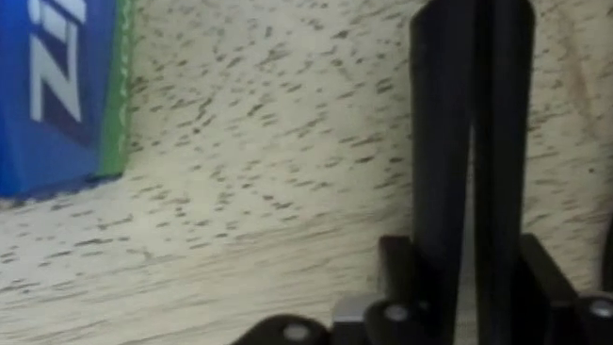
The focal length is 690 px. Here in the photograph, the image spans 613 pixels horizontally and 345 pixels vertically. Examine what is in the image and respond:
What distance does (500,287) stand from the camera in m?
0.15

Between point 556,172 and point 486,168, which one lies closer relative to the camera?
point 486,168

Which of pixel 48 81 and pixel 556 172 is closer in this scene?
pixel 48 81

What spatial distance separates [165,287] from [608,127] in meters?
0.12

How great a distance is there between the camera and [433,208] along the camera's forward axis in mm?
147

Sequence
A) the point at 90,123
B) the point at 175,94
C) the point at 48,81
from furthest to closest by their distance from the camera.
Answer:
the point at 175,94 → the point at 90,123 → the point at 48,81

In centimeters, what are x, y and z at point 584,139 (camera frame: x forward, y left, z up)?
(17.3, -7.1, 0.8)

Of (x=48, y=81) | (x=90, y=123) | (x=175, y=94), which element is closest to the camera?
(x=48, y=81)

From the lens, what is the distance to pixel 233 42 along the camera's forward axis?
0.17 m

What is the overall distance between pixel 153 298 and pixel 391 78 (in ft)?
0.26

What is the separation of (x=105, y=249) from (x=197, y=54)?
5.2cm

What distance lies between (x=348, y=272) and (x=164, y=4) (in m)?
0.08

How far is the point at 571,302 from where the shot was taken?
0.13 m

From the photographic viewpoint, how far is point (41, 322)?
0.560ft

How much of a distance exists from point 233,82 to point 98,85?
0.126 feet

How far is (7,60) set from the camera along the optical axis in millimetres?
99

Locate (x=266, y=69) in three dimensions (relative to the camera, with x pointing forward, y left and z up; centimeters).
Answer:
(16.9, 0.9, 2.5)

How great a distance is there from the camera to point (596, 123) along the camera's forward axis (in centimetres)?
17.3

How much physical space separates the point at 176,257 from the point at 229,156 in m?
0.03

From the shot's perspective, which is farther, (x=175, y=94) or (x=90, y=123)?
(x=175, y=94)

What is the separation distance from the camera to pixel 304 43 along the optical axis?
169 mm

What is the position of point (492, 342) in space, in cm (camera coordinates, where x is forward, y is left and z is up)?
(14.9, -4.1, -3.7)

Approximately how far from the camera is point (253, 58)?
16.9cm
